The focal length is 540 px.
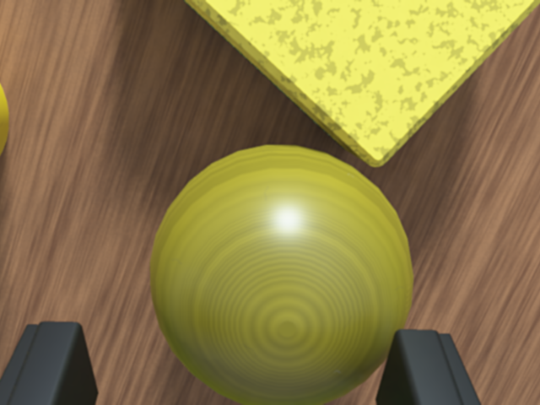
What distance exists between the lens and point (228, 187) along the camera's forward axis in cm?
12.0

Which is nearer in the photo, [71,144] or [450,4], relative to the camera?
[450,4]

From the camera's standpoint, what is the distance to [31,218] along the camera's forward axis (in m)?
0.17

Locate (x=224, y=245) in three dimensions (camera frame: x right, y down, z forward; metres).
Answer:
(-0.010, 0.009, 0.113)

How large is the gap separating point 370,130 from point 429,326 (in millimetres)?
86

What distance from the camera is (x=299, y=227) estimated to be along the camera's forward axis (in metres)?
0.11

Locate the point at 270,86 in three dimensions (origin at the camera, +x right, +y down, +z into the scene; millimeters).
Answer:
(0, -36, 166)

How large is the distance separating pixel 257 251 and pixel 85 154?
0.09 metres

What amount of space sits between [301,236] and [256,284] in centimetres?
1.4

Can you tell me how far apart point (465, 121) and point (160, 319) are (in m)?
0.11

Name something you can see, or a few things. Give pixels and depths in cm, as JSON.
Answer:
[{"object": "ball", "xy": [281, 277], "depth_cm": 10.9}]

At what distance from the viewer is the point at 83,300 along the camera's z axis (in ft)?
0.58

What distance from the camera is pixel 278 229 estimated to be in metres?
0.11

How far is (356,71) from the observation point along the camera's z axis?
0.13 m

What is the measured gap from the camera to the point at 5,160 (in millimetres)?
168

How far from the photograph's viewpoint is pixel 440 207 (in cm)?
17.6
